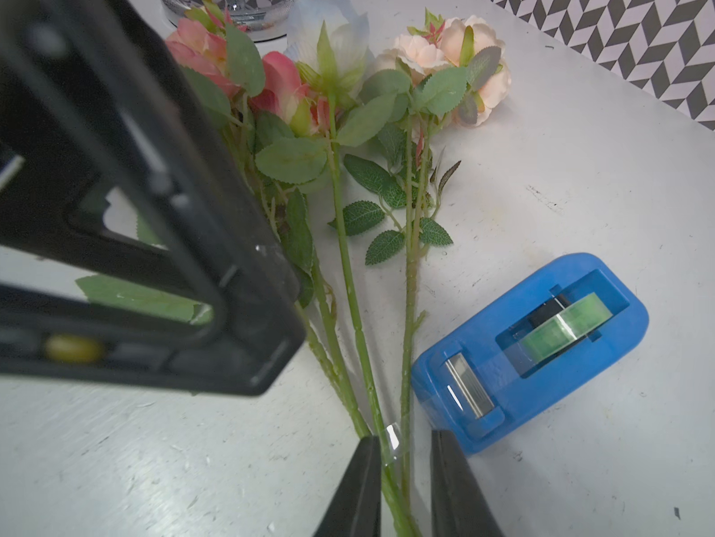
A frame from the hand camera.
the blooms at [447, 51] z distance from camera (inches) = 9.8
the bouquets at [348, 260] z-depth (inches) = 7.5
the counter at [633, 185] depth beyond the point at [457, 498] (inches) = 8.6
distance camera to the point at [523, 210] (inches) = 9.8
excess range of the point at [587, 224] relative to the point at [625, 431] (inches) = 3.3
